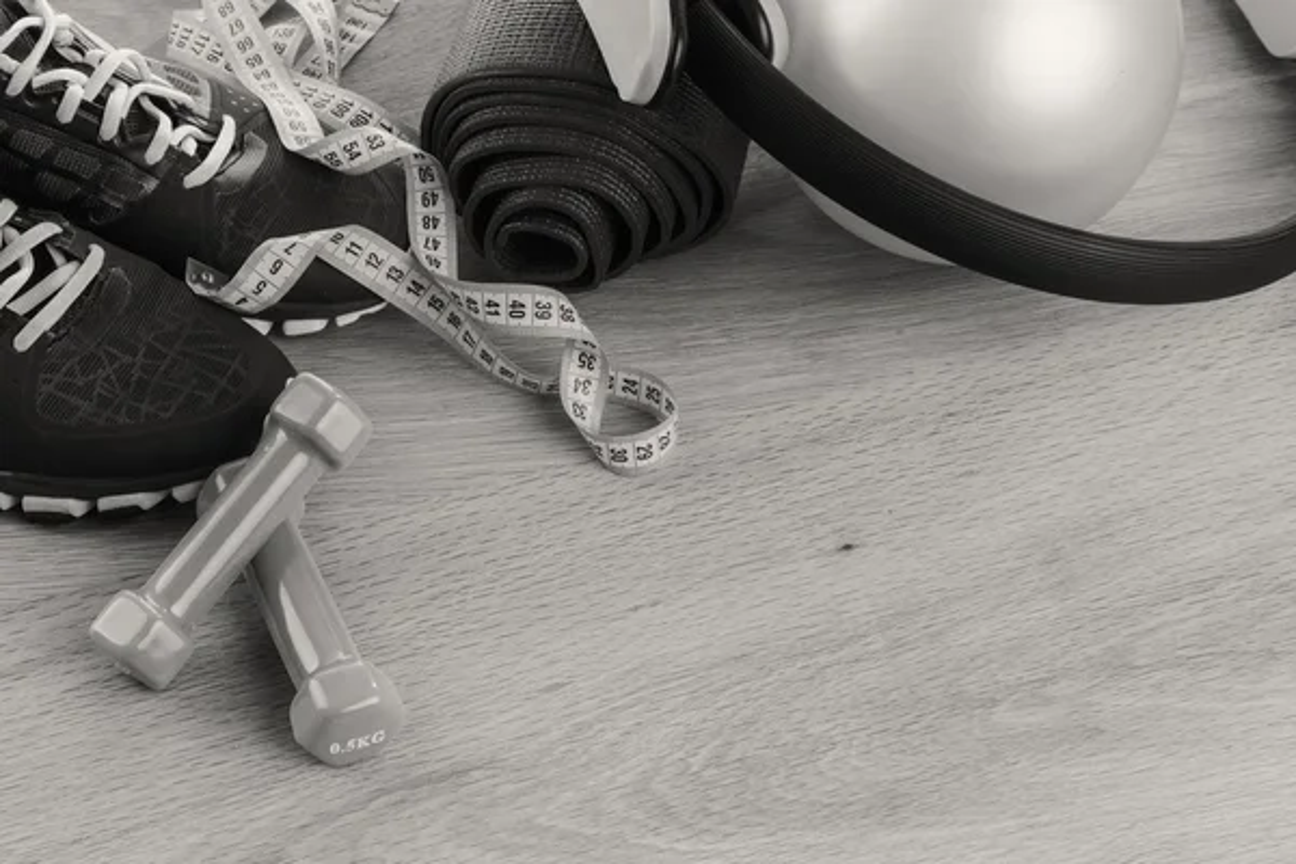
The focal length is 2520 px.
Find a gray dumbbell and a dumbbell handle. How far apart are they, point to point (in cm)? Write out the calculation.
Gray dumbbell: at (232, 530), depth ≈ 95.9 cm
Dumbbell handle: at (236, 528), depth ≈ 96.0 cm
Gap in the image plane ≈ 0.2 cm
Depth gap = 96.0 - 95.9 = 0.1 cm
Distance = √(gap in the image plane² + depth gap²) = √(0.2² + 0.1²) = 0.2 cm
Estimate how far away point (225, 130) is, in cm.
107.0
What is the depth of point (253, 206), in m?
1.069
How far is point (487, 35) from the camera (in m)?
1.089
